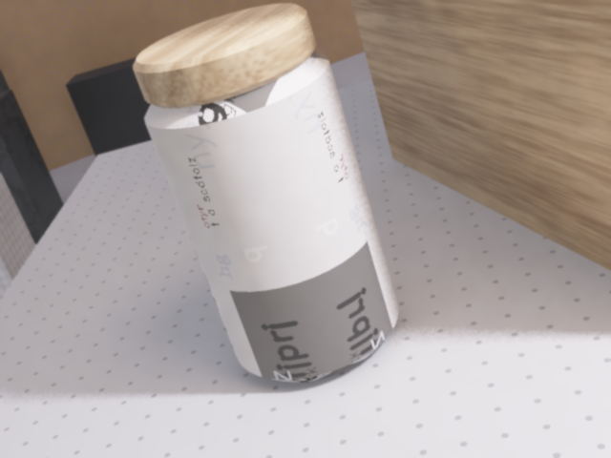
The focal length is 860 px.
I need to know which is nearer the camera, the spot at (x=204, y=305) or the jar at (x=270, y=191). jar at (x=270, y=191)
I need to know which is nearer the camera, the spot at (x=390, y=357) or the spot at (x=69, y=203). spot at (x=390, y=357)
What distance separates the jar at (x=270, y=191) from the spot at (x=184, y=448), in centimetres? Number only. 9.8
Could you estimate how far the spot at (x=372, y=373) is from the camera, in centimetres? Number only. 30.8
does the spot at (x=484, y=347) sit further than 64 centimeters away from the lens No
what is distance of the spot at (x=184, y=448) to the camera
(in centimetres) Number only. 30.0
